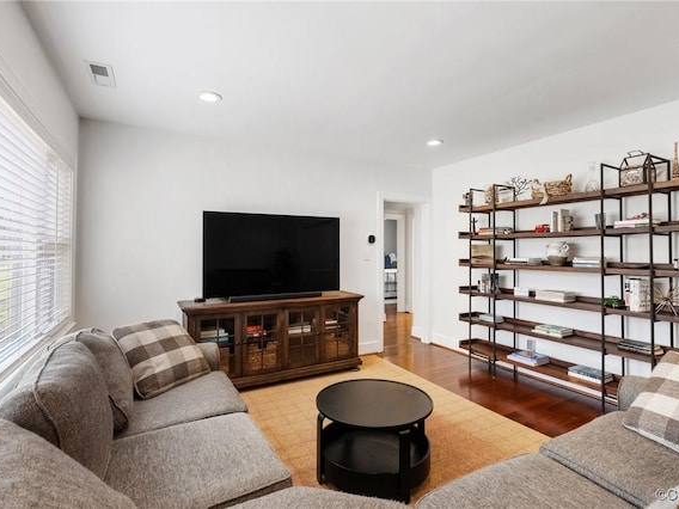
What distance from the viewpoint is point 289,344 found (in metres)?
3.59

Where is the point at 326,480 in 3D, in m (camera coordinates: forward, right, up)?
(2.00, -0.07, -1.24)

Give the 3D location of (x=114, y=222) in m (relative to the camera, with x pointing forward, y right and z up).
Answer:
(3.37, -2.05, 0.29)

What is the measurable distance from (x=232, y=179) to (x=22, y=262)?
2.10m

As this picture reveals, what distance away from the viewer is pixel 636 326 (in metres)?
2.95

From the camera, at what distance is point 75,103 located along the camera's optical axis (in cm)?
292

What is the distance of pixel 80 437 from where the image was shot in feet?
3.85

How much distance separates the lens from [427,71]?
91.8 inches

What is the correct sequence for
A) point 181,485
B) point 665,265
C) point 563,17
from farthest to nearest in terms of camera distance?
point 665,265 → point 563,17 → point 181,485

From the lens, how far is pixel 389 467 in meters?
1.98

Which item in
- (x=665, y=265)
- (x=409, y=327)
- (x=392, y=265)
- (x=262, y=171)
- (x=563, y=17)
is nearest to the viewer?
(x=563, y=17)

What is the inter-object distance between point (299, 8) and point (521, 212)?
3100mm

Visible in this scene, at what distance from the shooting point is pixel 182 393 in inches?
81.8

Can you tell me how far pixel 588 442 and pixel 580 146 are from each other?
2.84 metres

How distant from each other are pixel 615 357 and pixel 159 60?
4131 mm

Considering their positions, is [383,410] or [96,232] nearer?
[383,410]

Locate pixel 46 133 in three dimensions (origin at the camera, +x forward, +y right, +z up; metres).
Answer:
(2.27, -1.79, 0.74)

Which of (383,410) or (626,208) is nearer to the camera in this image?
(383,410)

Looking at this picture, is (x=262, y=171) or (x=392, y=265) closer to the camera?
(x=262, y=171)

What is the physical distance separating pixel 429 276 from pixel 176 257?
3.22 meters

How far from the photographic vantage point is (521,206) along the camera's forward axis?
3.56 m

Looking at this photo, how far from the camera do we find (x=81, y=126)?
326cm

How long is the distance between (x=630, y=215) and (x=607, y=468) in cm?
245
